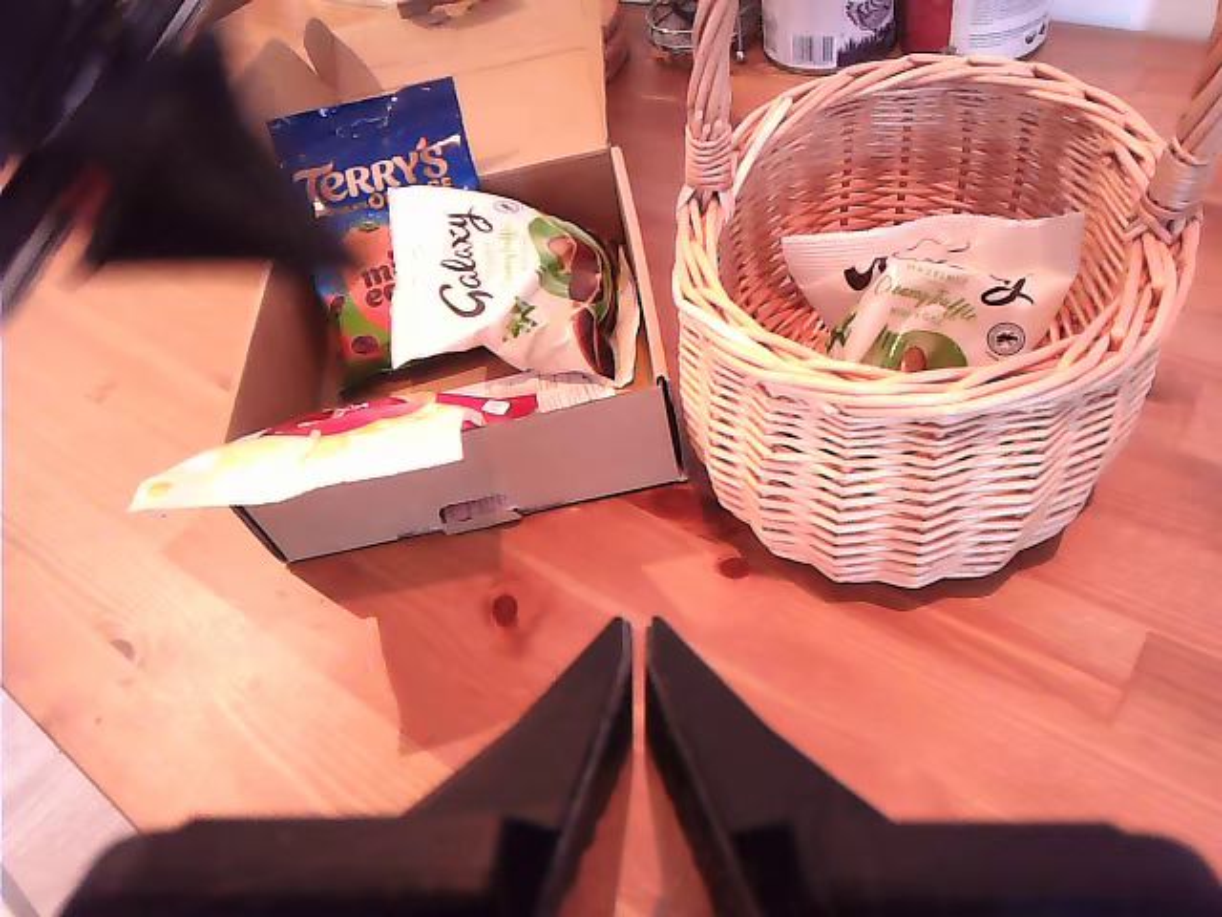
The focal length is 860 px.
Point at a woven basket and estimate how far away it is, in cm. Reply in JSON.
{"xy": [867, 472], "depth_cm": 29.0}
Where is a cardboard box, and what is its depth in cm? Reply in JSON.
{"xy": [604, 447], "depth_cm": 37.6}
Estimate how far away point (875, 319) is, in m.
0.347
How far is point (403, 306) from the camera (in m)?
0.443
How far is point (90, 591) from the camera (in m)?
0.420
